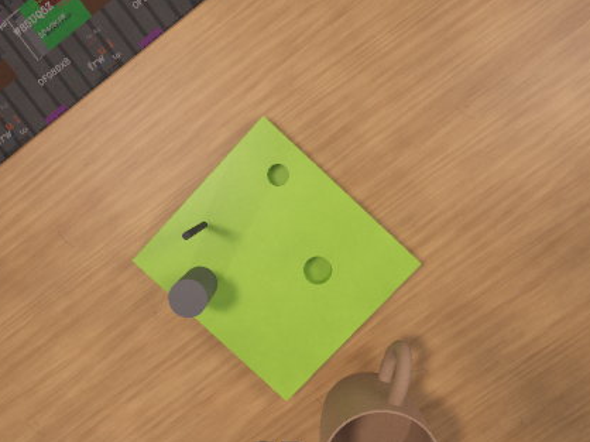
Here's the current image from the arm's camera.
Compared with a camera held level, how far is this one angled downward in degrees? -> 84
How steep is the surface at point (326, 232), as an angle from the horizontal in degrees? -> 0
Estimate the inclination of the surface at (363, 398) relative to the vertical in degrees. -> 1
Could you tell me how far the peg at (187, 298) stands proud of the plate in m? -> 0.045
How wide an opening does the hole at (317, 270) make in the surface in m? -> 0.020
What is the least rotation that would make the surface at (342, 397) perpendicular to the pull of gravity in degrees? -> 87
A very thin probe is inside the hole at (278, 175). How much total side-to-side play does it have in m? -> 0.016
